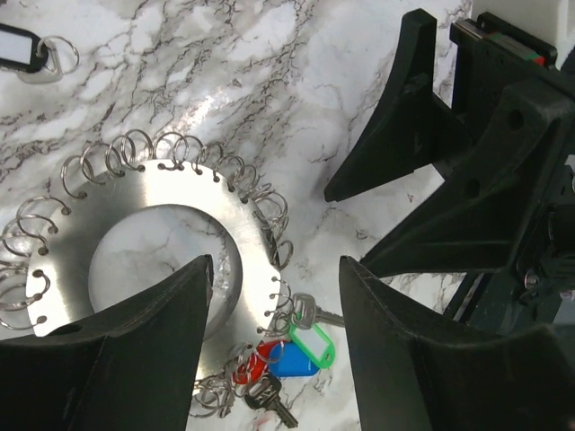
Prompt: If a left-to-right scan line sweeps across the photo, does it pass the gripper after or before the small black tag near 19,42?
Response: after

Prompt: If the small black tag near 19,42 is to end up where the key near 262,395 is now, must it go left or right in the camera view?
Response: right

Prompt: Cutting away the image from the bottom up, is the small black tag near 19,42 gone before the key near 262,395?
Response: no

